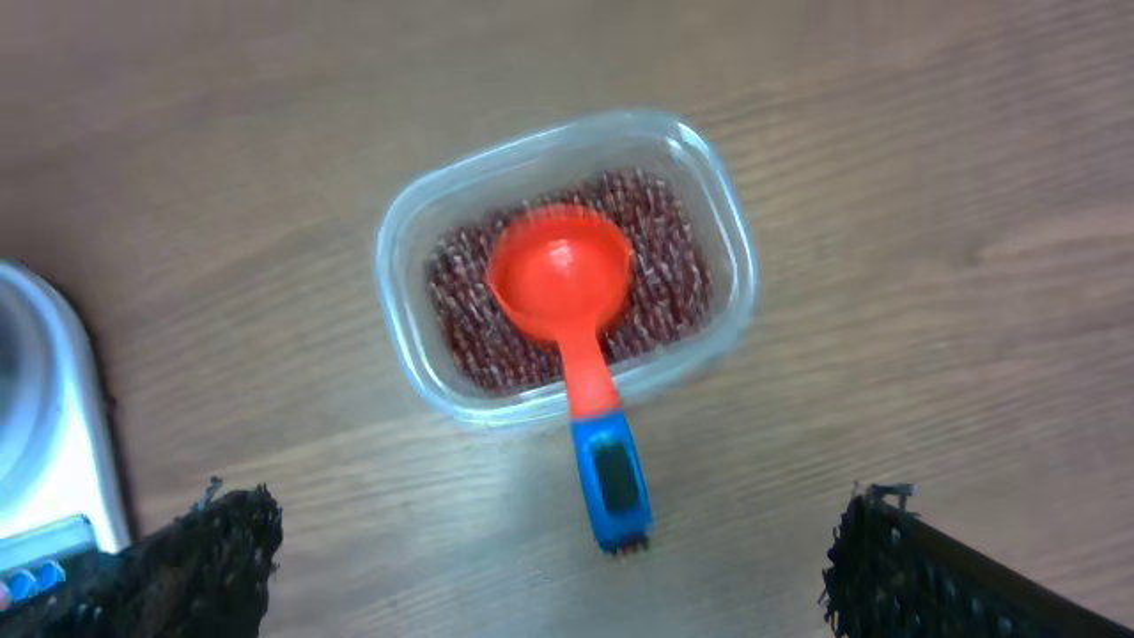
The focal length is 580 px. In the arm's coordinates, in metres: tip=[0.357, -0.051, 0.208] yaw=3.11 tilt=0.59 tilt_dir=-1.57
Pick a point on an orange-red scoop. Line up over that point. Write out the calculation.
Orange-red scoop: at (559, 273)
Spot straight below the gripper: (570, 462)
Error right in the picture ≈ -0.006 m
Error up in the picture ≈ 0.086 m
Picture right, in the arm's axes = (cos(yaw), sin(yaw)) = (cos(3.11), sin(3.11)) = (-1.000, 0.032)
Picture up, in the arm's axes = (-sin(yaw), cos(yaw)) = (-0.032, -1.000)
Move = error right · picture right + error up · picture up = -0.006 · (-1.000, 0.032) + 0.086 · (-0.032, -1.000) = (0.003, -0.086) m
Goal = tip + move = (0.357, -0.051) + (0.003, -0.086) = (0.360, -0.137) m
Distance to move = √(0.003² + (-0.086)²) = 0.086 m
Lined up before the move (within 0.02 m)? 0.086 ≥ 0.02, so no
